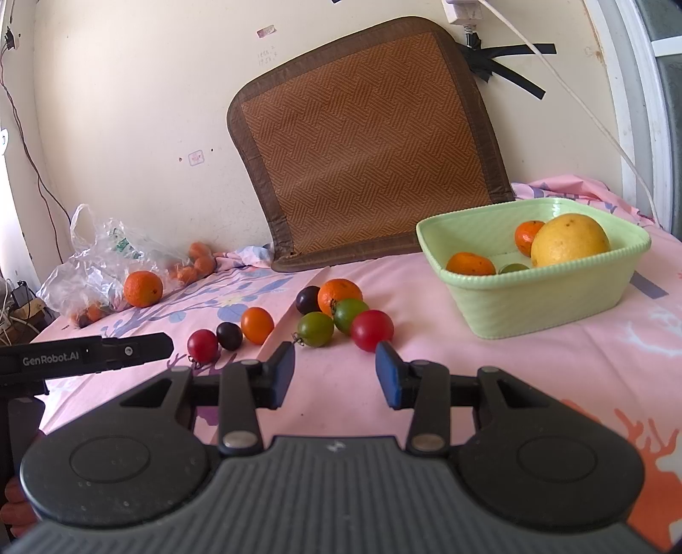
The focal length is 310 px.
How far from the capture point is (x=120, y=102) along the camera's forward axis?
504mm

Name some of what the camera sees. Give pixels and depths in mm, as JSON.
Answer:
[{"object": "green tomato", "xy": [316, 328], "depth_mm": 233}, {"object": "green basket", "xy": [541, 294], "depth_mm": 159}, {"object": "yellow fruit", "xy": [569, 240], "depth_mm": 161}]

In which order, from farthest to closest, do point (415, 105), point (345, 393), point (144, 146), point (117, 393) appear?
point (144, 146), point (415, 105), point (117, 393), point (345, 393)

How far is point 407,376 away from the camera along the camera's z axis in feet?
0.31

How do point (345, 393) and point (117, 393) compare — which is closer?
point (345, 393)

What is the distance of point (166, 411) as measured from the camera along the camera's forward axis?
0.202 ft

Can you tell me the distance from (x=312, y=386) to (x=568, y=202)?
29.5 centimetres

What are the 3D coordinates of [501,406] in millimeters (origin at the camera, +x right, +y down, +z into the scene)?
(41, 32, 64)

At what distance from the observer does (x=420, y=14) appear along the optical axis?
34.8 cm

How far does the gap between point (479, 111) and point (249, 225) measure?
0.43 metres

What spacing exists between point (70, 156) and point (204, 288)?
23.79 inches

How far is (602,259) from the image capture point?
138 millimetres

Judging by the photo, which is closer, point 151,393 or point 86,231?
point 151,393

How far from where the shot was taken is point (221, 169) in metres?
0.53

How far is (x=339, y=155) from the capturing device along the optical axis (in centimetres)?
45.6

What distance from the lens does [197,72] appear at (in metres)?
0.46

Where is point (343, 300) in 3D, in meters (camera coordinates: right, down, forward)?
(0.008, 0.021, 0.247)

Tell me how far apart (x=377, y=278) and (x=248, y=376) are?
0.26 metres
